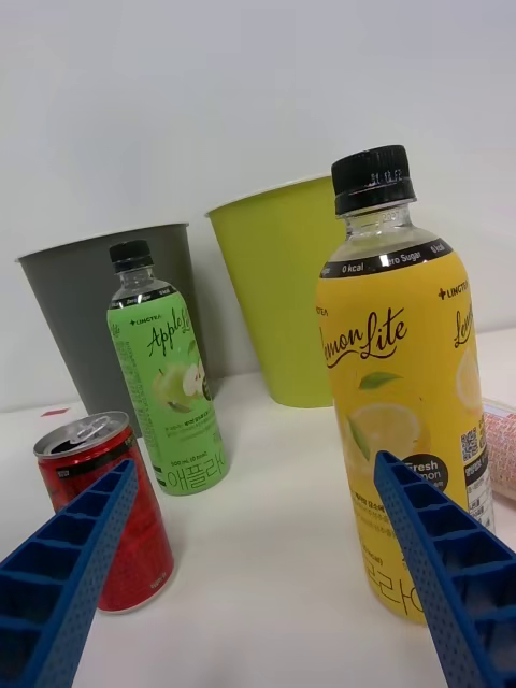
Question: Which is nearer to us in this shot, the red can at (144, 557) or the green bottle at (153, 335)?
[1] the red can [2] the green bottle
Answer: 1

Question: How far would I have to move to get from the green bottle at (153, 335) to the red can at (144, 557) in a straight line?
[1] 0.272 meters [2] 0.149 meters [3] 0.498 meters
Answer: 2

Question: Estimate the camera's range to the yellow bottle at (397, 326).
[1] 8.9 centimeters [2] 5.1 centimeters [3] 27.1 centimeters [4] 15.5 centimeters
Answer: 4

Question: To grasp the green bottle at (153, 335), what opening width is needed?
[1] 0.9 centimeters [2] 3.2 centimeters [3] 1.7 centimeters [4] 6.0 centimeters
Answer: 4

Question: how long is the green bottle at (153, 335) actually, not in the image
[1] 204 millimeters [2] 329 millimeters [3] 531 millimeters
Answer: 1

